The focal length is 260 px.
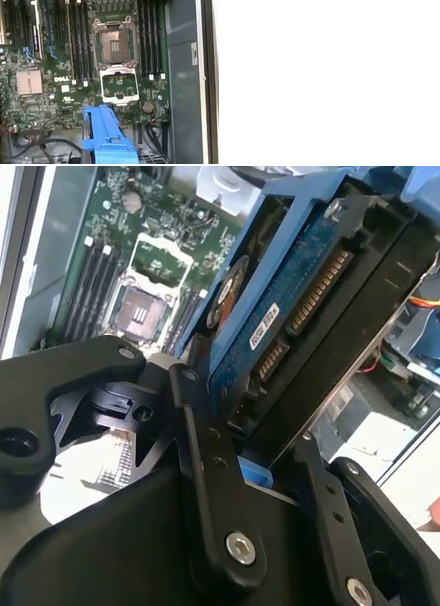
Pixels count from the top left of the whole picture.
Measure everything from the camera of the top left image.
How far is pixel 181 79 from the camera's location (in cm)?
41.7

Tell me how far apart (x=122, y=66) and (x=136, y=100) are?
0.227 feet

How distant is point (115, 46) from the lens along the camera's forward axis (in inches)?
18.23

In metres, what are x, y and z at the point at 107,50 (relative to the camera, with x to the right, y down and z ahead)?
(-0.004, -0.057, 0.462)

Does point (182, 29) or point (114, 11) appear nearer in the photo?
point (182, 29)

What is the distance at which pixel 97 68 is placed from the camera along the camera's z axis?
460 millimetres

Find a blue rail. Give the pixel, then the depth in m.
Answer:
(111,158), 0.108 m

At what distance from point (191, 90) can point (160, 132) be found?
15.4cm

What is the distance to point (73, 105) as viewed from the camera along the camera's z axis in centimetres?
46.3

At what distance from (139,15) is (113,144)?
38.0 centimetres

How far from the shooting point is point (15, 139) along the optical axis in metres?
0.46

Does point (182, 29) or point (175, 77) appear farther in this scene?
point (175, 77)

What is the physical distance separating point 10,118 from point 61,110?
98mm

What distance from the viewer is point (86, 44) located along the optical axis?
1.498 ft

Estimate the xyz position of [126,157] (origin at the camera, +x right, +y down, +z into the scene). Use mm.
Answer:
(7, 32, 109)

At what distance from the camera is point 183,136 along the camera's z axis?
42.5 cm

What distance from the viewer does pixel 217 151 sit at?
33.0 centimetres

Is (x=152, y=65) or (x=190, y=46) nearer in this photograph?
(x=190, y=46)
